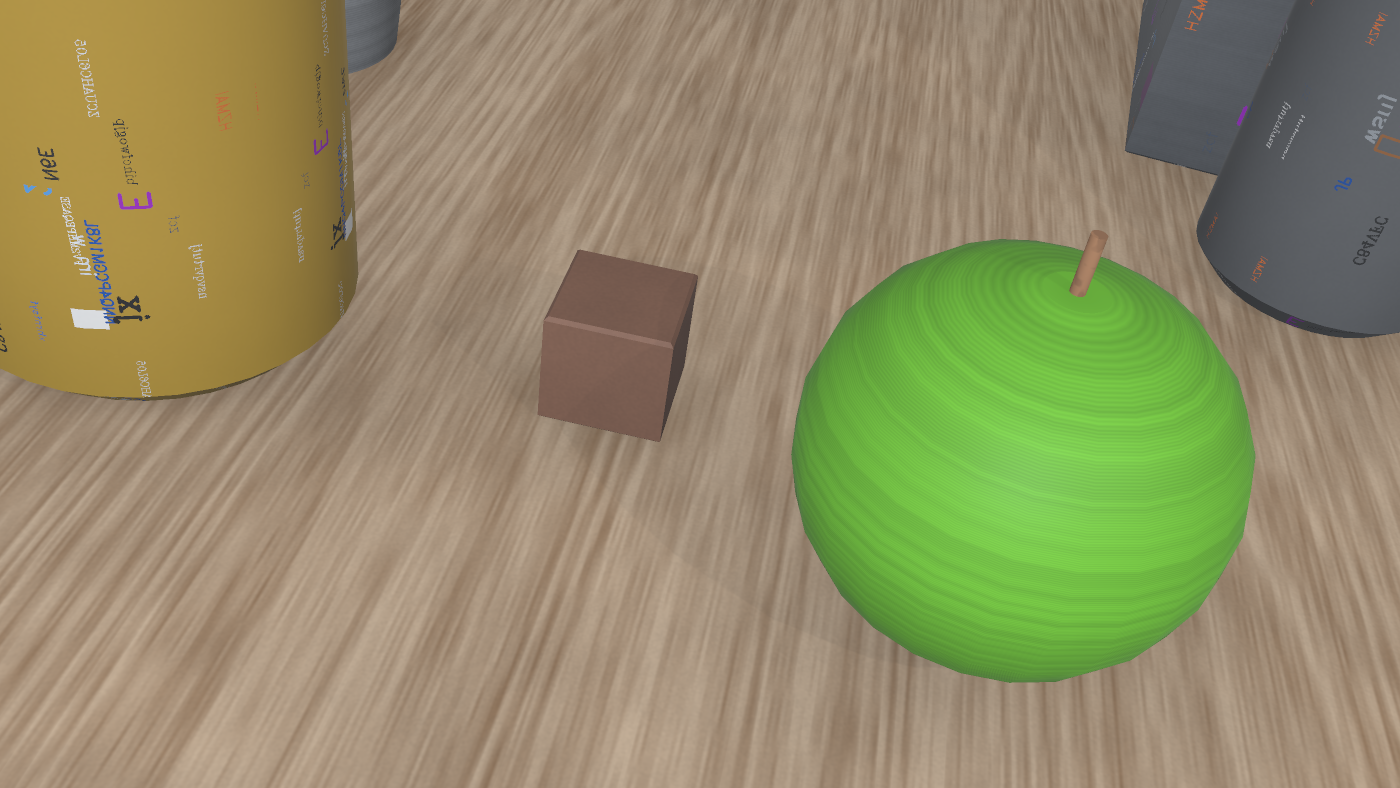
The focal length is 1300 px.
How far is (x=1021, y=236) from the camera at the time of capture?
1.097 feet

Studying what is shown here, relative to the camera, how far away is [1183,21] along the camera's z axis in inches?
13.81

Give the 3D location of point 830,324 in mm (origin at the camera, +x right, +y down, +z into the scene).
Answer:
(29, -16, 294)

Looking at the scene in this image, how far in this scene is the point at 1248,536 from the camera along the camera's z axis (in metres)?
0.26

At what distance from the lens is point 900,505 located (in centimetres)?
18.7

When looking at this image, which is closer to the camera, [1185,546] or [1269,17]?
[1185,546]

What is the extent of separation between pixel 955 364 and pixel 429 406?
11.4 centimetres

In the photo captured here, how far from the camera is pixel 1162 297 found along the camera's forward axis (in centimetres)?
20.0

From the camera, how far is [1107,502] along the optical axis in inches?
7.06

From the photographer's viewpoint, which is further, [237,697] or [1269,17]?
[1269,17]

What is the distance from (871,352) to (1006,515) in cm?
3.2

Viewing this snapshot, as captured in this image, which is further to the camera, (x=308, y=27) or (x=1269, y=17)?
(x=1269, y=17)

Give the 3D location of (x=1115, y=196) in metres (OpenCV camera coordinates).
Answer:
(0.114, -0.054, 0.357)

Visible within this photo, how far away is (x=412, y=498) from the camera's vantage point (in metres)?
0.24

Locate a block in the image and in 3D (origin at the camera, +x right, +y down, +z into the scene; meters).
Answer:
(616, 344), at (-0.016, -0.009, 0.243)

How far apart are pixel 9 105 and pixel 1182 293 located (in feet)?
0.85

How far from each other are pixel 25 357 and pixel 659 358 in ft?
0.38

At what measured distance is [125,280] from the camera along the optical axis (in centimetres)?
22.3
